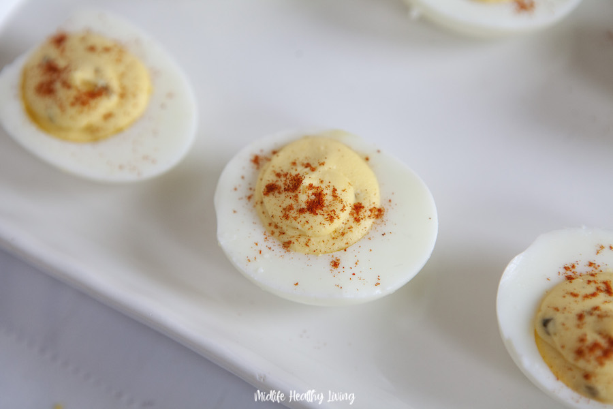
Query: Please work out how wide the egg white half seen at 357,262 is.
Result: 41 millimeters
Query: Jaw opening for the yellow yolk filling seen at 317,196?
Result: 30 millimeters
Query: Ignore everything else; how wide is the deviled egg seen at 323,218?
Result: 42 millimeters
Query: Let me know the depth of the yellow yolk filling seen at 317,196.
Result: 163 millimeters
